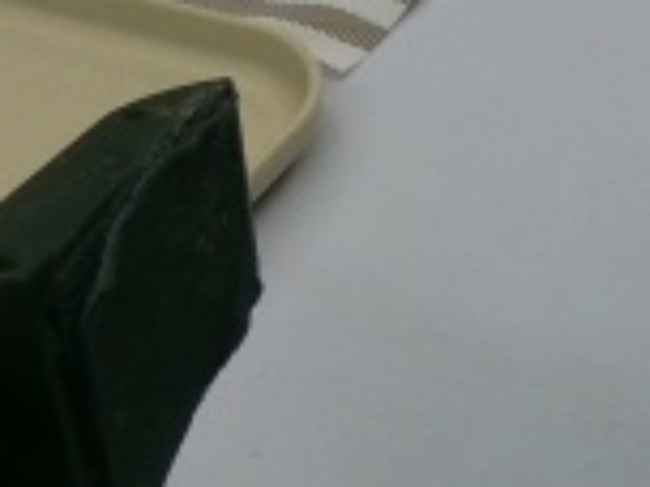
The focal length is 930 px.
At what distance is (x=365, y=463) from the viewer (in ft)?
0.536

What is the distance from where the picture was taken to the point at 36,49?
0.263 metres

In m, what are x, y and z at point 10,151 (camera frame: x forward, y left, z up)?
(0.232, 0.069, 0.022)

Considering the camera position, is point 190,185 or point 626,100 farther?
point 626,100

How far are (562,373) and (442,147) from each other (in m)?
0.072

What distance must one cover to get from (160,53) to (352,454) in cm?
13.3

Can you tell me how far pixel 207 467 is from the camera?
0.168 m

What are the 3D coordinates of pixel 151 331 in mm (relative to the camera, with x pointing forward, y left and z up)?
(83, 13, -7)

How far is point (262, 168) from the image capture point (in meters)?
0.207

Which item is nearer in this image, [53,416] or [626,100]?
[53,416]

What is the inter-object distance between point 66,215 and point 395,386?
106 mm

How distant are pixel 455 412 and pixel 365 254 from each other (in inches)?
1.75

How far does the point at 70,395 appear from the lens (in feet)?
0.244

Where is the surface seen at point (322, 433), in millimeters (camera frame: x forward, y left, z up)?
(169, -1, -32)

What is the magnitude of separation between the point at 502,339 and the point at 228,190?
0.095 meters

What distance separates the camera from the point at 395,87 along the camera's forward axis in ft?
0.791

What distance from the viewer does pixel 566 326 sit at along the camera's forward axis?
0.582 feet

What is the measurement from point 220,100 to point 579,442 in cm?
9.7

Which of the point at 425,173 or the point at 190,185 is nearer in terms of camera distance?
the point at 190,185

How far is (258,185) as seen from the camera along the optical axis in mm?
207

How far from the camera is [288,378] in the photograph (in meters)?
0.179
